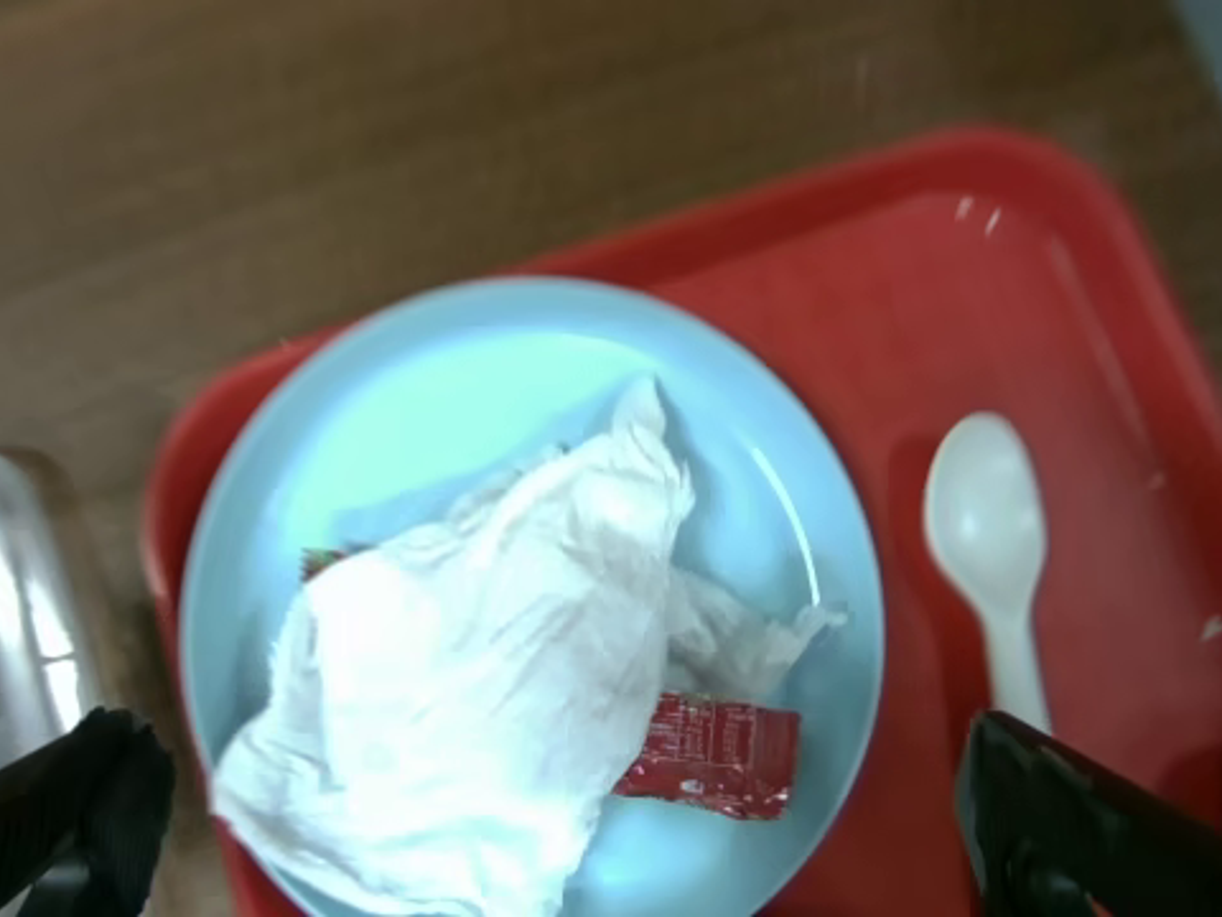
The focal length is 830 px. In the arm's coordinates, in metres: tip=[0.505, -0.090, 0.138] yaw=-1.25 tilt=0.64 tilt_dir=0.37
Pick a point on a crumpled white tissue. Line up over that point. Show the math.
Crumpled white tissue: pixel (464, 663)
Where the gripper would land: (574, 677)
Gap right in the picture ≈ -0.028 m
Gap up in the picture ≈ 0.003 m
Picture right, in the arm's axes = (cos(yaw), sin(yaw)) = (cos(-1.25), sin(-1.25)) = (0.315, -0.949)
Picture up, in the arm's axes = (-sin(yaw), cos(yaw)) = (0.949, 0.315)
Move = gap right × picture right + gap up × picture up = -0.028 × (0.315, -0.949) + 0.003 × (0.949, 0.315) = (-0.006, 0.028) m
New position = tip + move = (0.505, -0.090) + (-0.006, 0.028) = (0.499, -0.062) m
Length of the move = √((-0.006)² + 0.028²) = 0.029 m
Lined up before the move (within 0.02 m)? 0.029 ≥ 0.02, so no
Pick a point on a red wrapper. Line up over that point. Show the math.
Red wrapper: pixel (716, 757)
Where the gripper would land: (574, 677)
Gap right in the picture ≈ 0.034 m
Gap up in the picture ≈ -0.018 m
Picture right, in the arm's axes = (cos(yaw), sin(yaw)) = (cos(-1.25), sin(-1.25)) = (0.315, -0.949)
Picture up, in the arm's axes = (-sin(yaw), cos(yaw)) = (0.949, 0.315)
Move = gap right × picture right + gap up × picture up = 0.034 × (0.315, -0.949) + (-0.018) × (0.949, 0.315) = (-0.006, -0.038) m
New position = tip + move = (0.505, -0.090) + (-0.006, -0.038) = (0.499, -0.128) m
Length of the move = √((-0.006)² + (-0.038)²) = 0.038 m
Lined up before the move (within 0.02 m)? 0.038 ≥ 0.02, so no
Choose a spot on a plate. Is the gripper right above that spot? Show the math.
Plate: pixel (512, 408)
Where the gripper would land: (574, 677)
Gap right in the picture ≈ -0.018 m
Gap up in the picture ≈ 0.073 m
Picture right, in the arm's axes = (cos(yaw), sin(yaw)) = (cos(-1.25), sin(-1.25)) = (0.315, -0.949)
Picture up, in the arm's axes = (-sin(yaw), cos(yaw)) = (0.949, 0.315)
Move = gap right × picture right + gap up × picture up = -0.018 × (0.315, -0.949) + 0.073 × (0.949, 0.315) = (0.064, 0.040) m
New position = tip + move = (0.505, -0.090) + (0.064, 0.040) = (0.569, -0.050) m
Length of the move = √(0.064² + 0.040²) = 0.075 m
Lined up (within 0.02 m)? 0.075 ≥ 0.02, so no
